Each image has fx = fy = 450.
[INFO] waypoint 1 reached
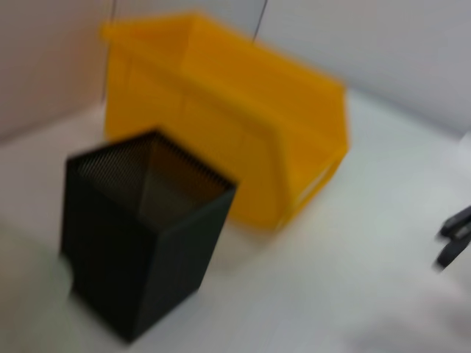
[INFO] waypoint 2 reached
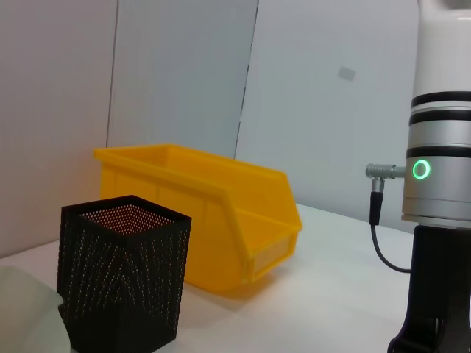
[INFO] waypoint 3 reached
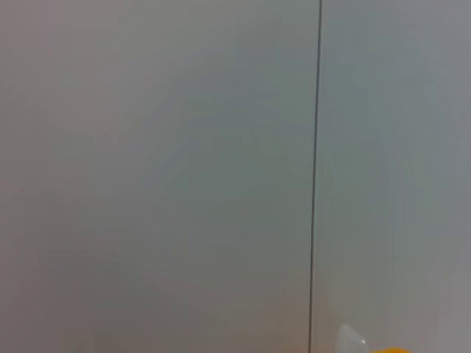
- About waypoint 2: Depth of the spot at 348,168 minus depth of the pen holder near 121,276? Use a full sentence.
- The depth of the spot at 348,168 minus the depth of the pen holder near 121,276 comes out to 573 millimeters.
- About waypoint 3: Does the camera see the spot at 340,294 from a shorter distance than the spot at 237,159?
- nope
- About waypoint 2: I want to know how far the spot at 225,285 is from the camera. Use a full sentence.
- The spot at 225,285 appears at a camera distance of 462 millimeters.
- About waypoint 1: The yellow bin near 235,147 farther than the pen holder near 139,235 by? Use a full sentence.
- The distance from the camera to the yellow bin near 235,147 exceeds that to the pen holder near 139,235 by 138 millimeters.
